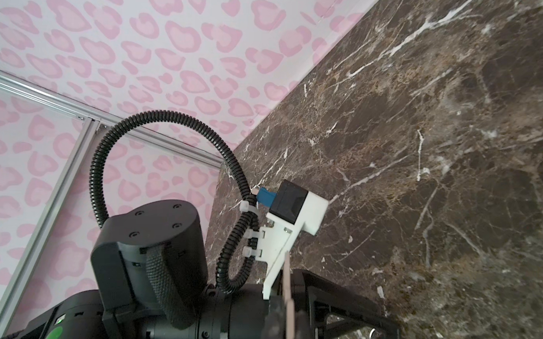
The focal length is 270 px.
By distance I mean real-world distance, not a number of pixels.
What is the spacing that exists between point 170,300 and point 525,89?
0.311 metres

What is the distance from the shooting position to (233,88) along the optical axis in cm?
68.3

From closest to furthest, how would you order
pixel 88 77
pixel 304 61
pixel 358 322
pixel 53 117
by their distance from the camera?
1. pixel 358 322
2. pixel 304 61
3. pixel 88 77
4. pixel 53 117

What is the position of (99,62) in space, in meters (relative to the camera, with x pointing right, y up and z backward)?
(-0.416, 0.242, -0.675)

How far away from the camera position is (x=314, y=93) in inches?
20.09

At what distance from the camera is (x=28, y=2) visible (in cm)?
56.7

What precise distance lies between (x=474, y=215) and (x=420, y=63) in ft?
0.597

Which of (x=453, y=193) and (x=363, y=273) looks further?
(x=363, y=273)

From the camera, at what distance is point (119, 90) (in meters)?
0.747

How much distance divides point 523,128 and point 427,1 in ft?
0.695

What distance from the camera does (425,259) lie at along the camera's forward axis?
0.233 meters

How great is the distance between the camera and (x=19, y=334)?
0.695ft

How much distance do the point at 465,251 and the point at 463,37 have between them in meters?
0.205

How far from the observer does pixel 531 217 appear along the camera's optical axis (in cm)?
17.8

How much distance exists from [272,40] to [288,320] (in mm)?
554

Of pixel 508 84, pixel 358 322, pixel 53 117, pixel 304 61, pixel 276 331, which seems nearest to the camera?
pixel 276 331

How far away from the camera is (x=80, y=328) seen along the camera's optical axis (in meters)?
0.198

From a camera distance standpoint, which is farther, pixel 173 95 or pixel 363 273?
pixel 173 95

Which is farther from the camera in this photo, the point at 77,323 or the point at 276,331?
the point at 77,323

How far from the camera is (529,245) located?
6.85 inches

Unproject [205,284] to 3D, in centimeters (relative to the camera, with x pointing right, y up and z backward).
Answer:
(-5.2, -8.6, -21.2)

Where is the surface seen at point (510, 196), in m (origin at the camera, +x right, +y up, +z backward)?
(0.183, -0.020, -0.193)
